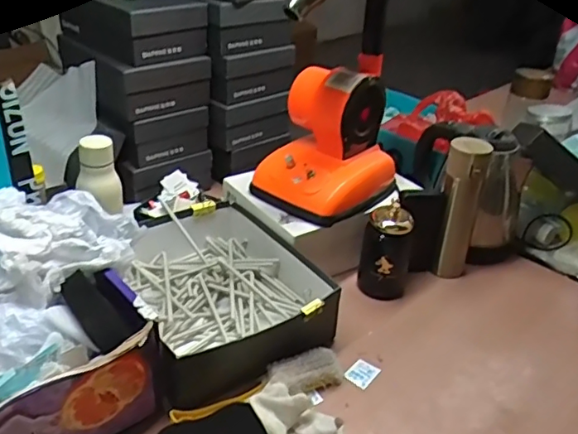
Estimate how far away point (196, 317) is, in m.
0.824
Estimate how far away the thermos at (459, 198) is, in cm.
94.6
